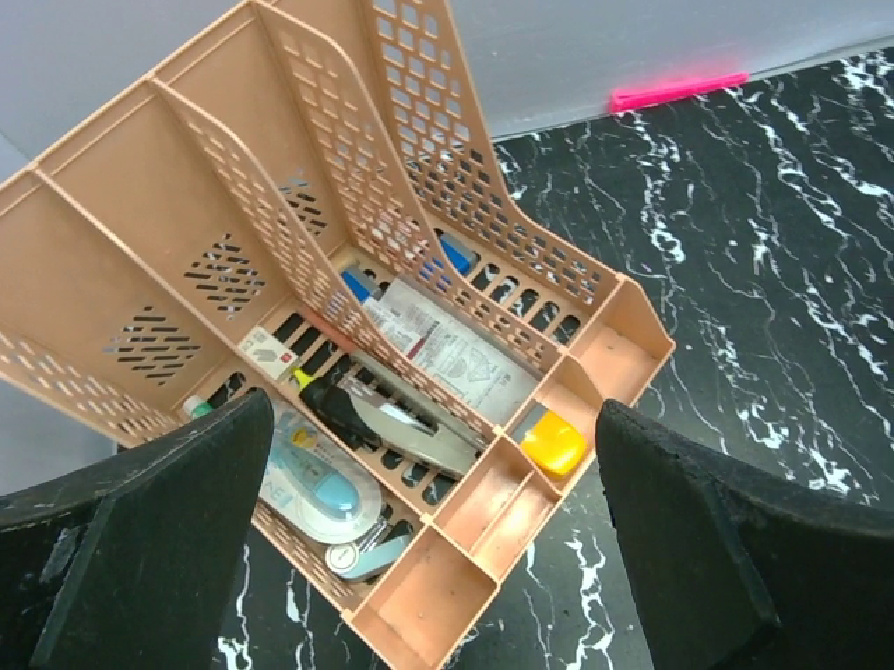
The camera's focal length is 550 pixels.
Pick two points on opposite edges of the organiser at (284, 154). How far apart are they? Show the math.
True size ~ 40.0 cm
Edges: (108, 105), (590, 462)
Apparent size = sqrt((590 - 108)**2 + (462 - 105)**2) = 600 px
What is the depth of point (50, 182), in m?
0.280
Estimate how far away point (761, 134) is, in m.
0.587
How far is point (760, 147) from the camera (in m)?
0.581
